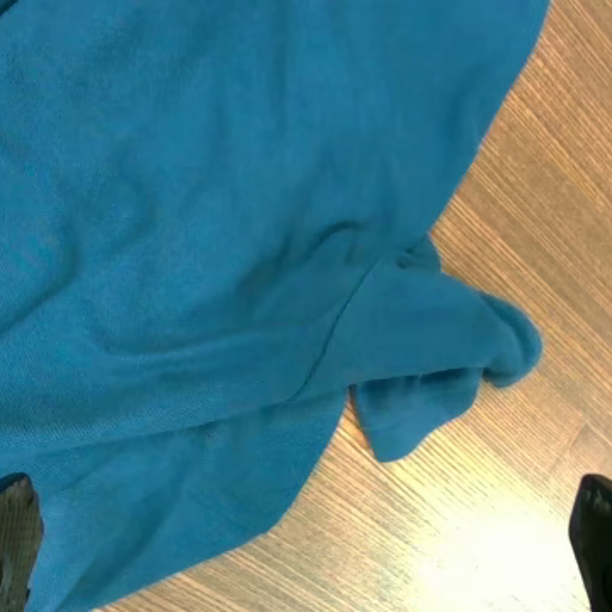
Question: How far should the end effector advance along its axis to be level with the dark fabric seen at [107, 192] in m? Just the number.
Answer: 0.135

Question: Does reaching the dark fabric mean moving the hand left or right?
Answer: left

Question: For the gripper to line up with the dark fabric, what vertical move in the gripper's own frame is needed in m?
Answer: 0.020 up

